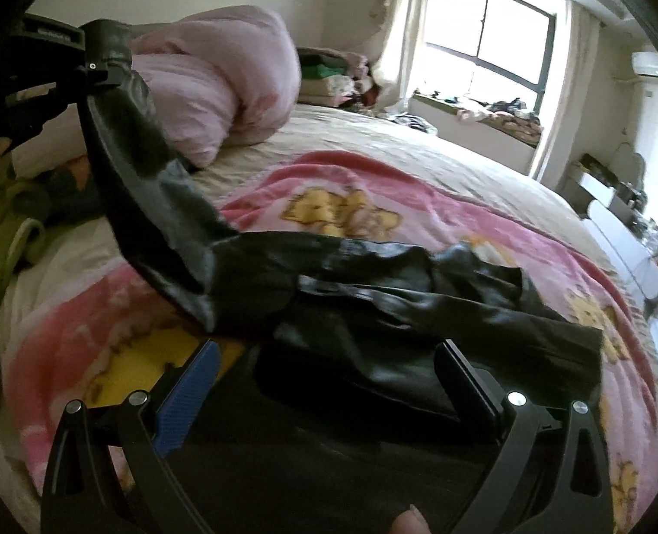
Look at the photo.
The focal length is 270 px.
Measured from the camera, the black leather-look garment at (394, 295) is 26 cm away.
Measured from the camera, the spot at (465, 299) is 28 cm away.
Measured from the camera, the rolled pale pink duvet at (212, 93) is 45 cm away.
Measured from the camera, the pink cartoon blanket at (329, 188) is 53 cm away.
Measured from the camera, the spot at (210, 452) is 14 cm away.
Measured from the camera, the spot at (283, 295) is 26 cm away.
